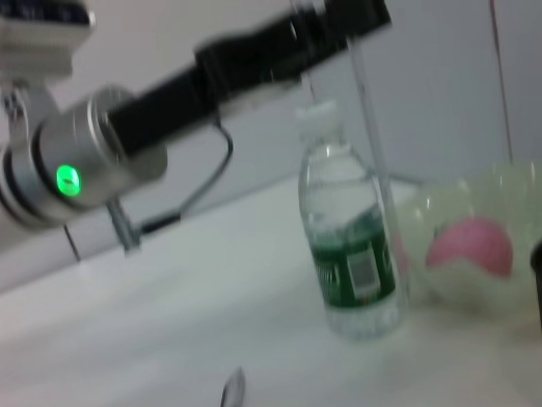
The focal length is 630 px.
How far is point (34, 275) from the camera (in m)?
0.85
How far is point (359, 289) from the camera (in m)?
0.46
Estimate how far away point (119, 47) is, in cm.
81.8
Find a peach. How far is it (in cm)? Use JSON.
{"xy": [469, 247], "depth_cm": 47.4}
